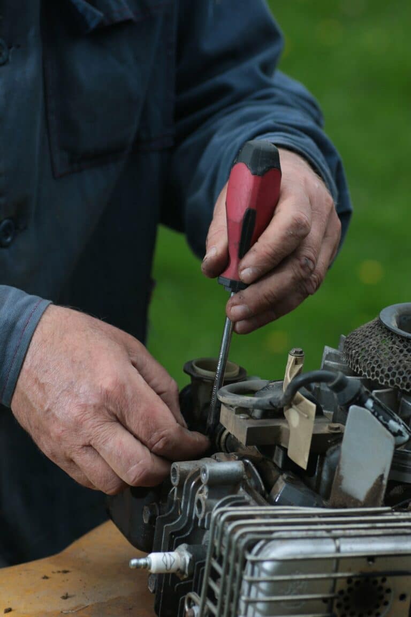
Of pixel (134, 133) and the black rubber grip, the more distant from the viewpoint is pixel (134, 133).
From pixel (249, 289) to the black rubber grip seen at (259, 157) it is 10.4 centimeters.
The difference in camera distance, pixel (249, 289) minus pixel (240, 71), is -32.8 centimeters.
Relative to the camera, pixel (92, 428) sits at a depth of 91.9 centimeters.
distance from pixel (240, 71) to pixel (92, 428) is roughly 51.7 centimeters
